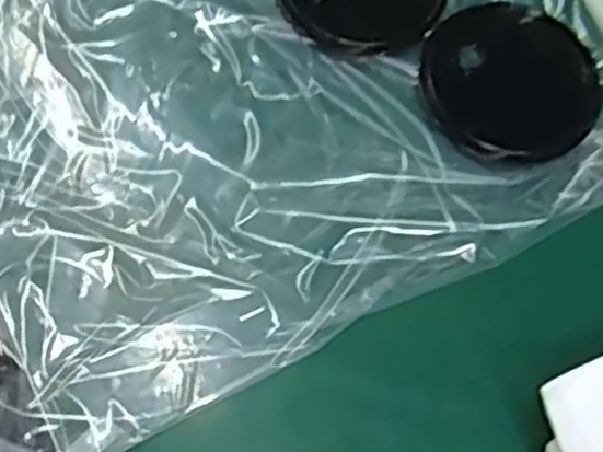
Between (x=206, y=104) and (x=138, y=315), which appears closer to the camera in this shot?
(x=138, y=315)

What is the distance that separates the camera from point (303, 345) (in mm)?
340

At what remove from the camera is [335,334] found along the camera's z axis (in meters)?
0.343

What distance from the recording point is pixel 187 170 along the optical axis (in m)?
0.355

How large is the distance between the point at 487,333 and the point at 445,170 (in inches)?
2.84

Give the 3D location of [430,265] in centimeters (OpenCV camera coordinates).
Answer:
(5.3, 1.7, 35.3)

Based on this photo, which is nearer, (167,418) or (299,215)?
(167,418)

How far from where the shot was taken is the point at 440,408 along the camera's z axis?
34.2 centimetres

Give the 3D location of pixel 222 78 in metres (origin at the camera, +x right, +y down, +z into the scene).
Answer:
(-0.035, -0.065, 0.371)

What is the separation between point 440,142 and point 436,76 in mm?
32

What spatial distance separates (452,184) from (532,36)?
8.0cm

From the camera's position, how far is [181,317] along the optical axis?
1.099 ft

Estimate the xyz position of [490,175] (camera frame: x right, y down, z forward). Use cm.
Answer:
(8.0, -2.1, 37.0)

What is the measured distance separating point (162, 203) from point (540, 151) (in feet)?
0.534

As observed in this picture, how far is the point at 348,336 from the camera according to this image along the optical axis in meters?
0.343

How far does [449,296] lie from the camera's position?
0.348 m

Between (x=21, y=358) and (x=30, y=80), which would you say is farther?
(x=30, y=80)

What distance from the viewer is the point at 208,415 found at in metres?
0.328

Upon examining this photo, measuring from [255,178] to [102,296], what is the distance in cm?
8.3

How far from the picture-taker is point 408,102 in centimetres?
37.9

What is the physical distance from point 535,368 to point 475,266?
0.047m
